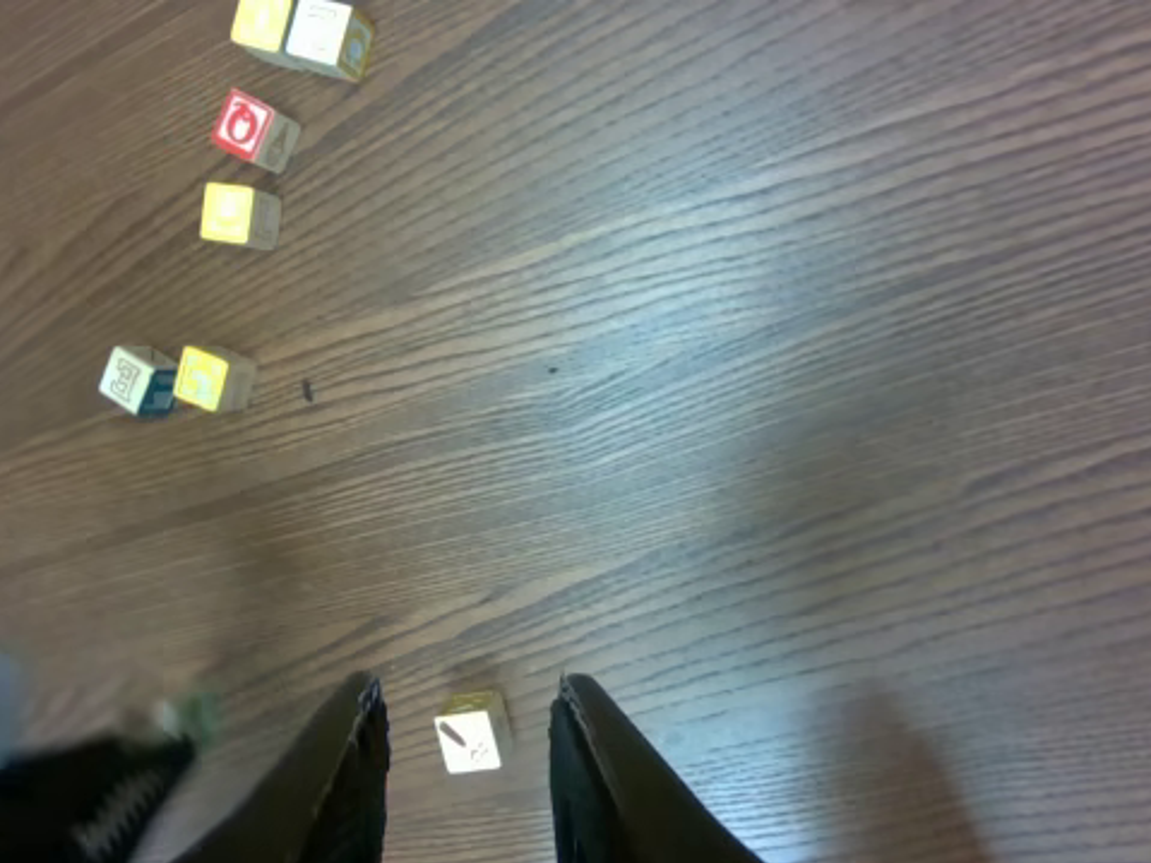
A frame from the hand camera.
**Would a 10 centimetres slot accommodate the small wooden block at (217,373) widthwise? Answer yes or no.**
yes

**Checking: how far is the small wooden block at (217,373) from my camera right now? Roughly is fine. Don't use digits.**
forty-two centimetres

